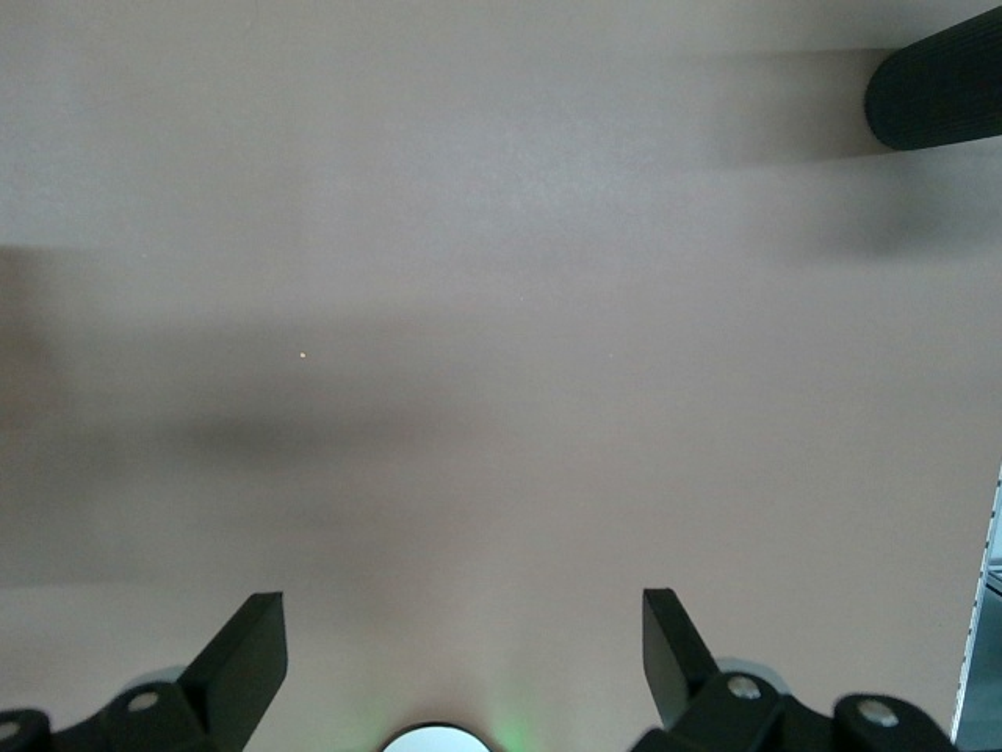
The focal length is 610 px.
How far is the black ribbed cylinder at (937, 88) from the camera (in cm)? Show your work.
Physical size ~ 9.3 cm
Opposite edges: (929, 37), (947, 144)
Apparent size = sqrt((947 - 929)**2 + (144 - 37)**2) = 109 px
Distance from the camera = focal length * physical size / apparent size = 610 * 9.3 / 109 = 52.0 cm
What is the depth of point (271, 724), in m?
0.705
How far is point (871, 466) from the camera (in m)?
0.675
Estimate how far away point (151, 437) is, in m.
0.616
